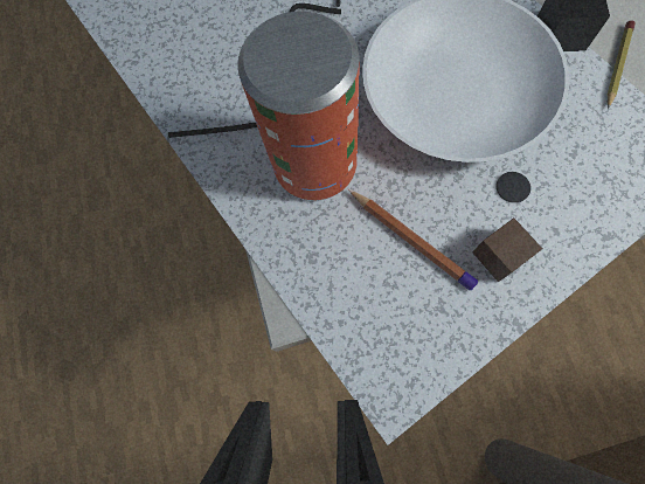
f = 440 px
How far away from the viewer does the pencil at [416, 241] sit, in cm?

approx. 31.8 cm

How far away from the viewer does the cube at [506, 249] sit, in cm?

approx. 29.2 cm

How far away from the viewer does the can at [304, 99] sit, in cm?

approx. 22.7 cm

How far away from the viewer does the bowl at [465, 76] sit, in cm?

approx. 36.4 cm

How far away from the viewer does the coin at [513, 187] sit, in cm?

approx. 33.3 cm

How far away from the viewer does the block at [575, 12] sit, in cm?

approx. 33.8 cm

